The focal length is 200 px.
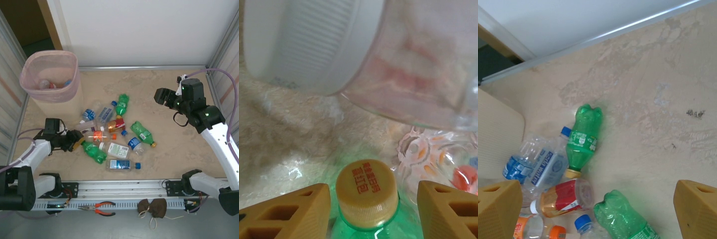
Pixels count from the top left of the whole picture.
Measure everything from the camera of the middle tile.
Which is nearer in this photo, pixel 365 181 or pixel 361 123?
pixel 365 181

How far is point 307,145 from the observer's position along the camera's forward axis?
0.104 meters

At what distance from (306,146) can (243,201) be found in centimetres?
3.8

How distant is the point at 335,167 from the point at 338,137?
0.070 feet

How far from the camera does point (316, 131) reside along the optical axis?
0.342 feet

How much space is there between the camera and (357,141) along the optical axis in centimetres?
12.5

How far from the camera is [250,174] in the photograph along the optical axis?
0.305ft

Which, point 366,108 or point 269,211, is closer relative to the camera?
point 269,211

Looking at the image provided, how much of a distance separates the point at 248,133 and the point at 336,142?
46mm

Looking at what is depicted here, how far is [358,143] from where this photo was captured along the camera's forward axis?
127mm

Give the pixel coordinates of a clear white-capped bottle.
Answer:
(438, 64)

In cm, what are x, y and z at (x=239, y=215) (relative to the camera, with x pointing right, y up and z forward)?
(-3.9, -3.2, 6.7)

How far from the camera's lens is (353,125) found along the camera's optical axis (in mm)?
117

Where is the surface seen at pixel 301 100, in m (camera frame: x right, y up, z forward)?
(-0.026, 0.009, 0.093)

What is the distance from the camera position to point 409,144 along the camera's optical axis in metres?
0.149

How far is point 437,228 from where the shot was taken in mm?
66

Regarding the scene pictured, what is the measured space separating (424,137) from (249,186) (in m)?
0.114

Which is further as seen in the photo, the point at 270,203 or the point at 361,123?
the point at 361,123
